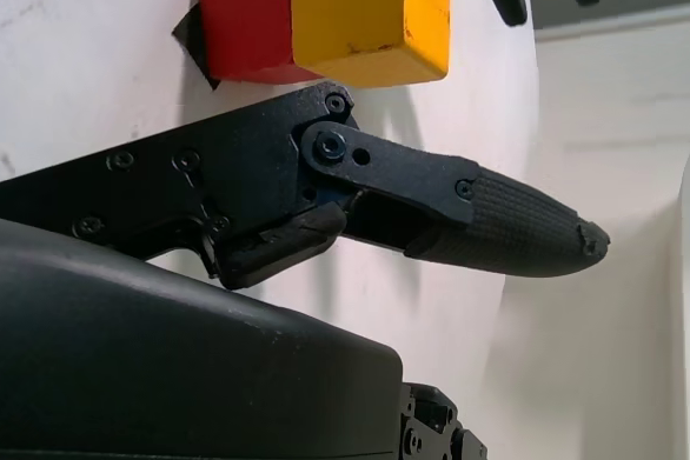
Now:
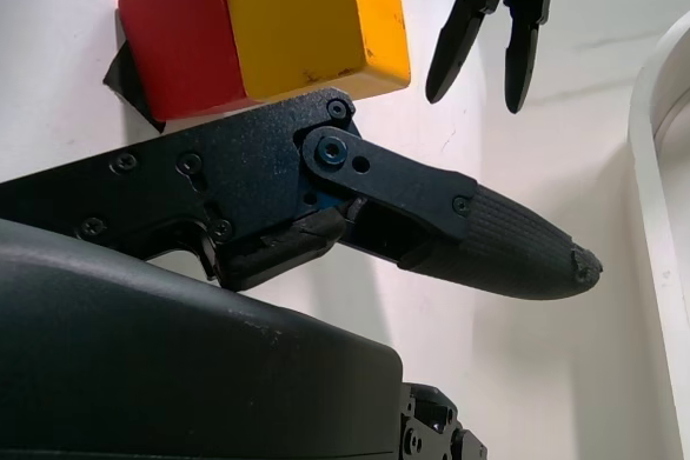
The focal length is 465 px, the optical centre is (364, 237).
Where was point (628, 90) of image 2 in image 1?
[687, 146]
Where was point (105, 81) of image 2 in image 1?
[173, 33]
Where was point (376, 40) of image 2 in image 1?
[416, 23]
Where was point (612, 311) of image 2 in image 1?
[638, 369]
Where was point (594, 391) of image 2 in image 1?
[606, 448]
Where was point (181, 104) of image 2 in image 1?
[236, 64]
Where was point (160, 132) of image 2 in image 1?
[213, 89]
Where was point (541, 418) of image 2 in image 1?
out of view
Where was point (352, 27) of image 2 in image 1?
[396, 7]
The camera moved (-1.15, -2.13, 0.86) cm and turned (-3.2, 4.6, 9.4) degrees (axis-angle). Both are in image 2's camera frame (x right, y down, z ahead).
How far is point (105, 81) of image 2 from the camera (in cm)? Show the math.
Same point in image 1: (173, 33)
Lens distortion: small
With the camera's turn undone = (173, 33) rotated by (3.2, -4.6, -9.4) degrees = (87, 32)
Shift in y = 32 - 81 = -49 px
Pixels from centre = 32 - 237 = -205 px
Depth = (focal length · move down - pixels from centre · move ahead) / shift = (465 · (-2.13) - (-205) · 0.86) / (-49) = (-990.45 - (-176.3)) / (-49) = -814.15 / (-49) = 16.6 cm
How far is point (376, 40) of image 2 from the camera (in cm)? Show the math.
Same point in image 1: (416, 23)
Lens distortion: small
With the camera's turn undone = (416, 23) rotated by (3.2, -4.6, -9.4) degrees = (341, -11)
Shift in y = -11 - 40 = -51 px
Pixels from centre = -11 - 237 = -248 px
Depth = (focal length · move down - pixels from centre · move ahead) / shift = (465 · (-2.13) - (-248) · 0.86) / (-51) = (-990.45 - (-213.28)) / (-51) = -777.17 / (-51) = 15.2 cm
